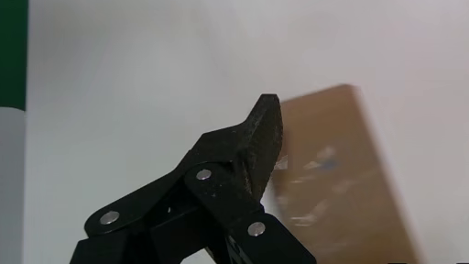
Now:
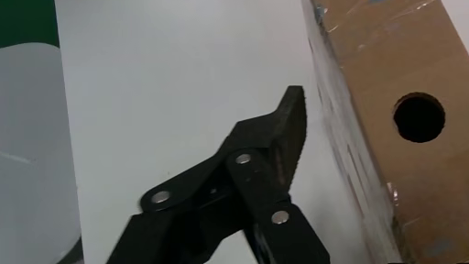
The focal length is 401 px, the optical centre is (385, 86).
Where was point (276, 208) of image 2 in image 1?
on the gripper
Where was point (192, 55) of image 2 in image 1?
[162, 145]
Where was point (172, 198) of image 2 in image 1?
on the gripper
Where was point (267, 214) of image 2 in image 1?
on the gripper
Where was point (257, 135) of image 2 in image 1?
on the gripper
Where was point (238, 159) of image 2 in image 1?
on the gripper
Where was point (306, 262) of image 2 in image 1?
on the gripper
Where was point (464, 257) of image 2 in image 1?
out of view
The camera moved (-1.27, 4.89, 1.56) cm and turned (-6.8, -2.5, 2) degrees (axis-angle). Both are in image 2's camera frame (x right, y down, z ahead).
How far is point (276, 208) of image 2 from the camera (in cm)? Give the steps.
In image 1: it moves with the camera, so can't triangulate
Depth by eye ~ 8.9 cm
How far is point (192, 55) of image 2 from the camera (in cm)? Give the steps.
In image 1: (162, 145)
Lens distortion: small
Without the rotation = (162, 145) rotated by (6.8, 2.5, -2) degrees = (188, 103)
Shift in y = 103 - 55 = 48 px
Pixels from centre = 103 - 86 = 17 px
Depth = (focal length * move down - pixels from centre * move ahead) / shift = (401 * 4.89 - 17 * 1.56) / 48 = (1960.89 - 26.52) / 48 = 1934.37 / 48 = 40.3 cm
